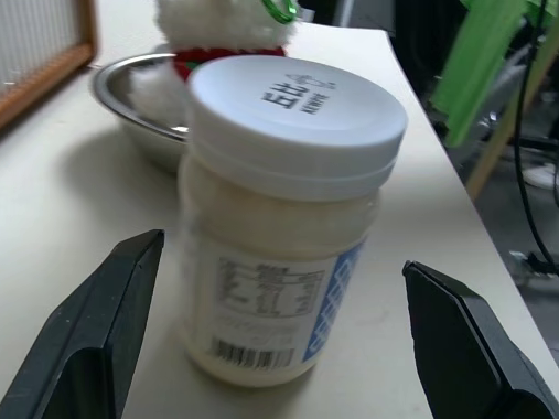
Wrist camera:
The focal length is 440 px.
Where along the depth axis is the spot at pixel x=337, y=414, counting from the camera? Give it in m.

0.155 metres

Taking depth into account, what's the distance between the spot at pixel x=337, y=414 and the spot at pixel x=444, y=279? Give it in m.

0.081 metres

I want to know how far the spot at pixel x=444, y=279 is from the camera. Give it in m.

0.100 metres

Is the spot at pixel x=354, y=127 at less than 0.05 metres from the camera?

no

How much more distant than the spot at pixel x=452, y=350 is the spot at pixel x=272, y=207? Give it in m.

0.024 metres

